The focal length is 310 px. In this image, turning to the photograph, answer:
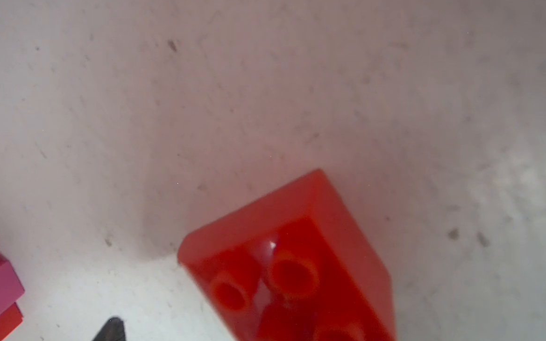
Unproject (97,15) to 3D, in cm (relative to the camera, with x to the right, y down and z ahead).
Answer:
(-4.8, -4.0, 7.6)

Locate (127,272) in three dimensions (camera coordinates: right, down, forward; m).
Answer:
(-0.059, 0.038, 0.118)

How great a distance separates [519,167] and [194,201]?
0.075 m

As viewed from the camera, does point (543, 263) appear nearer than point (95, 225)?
Yes

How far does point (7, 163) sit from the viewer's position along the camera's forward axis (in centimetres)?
11.2

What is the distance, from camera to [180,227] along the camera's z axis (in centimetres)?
10.0

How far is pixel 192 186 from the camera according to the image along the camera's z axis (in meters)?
0.092

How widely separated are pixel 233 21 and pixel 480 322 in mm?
89

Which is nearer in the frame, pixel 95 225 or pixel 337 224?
pixel 337 224

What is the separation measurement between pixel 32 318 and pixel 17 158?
4.16 inches

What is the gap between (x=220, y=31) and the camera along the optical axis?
0.235 ft

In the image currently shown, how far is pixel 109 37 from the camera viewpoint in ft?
0.255

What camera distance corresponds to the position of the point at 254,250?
0.232 feet

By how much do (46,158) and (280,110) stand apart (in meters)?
0.091

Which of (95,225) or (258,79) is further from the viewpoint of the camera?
(95,225)

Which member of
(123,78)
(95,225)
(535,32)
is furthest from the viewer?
(95,225)

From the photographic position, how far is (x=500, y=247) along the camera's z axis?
0.080m

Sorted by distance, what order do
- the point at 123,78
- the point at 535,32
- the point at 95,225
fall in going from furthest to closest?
the point at 95,225, the point at 123,78, the point at 535,32

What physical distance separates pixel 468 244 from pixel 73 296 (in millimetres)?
156

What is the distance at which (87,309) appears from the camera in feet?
0.454

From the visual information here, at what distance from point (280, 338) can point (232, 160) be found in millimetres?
41

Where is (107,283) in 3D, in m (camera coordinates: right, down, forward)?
(-0.071, 0.045, 0.125)

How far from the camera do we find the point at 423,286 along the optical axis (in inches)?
3.47
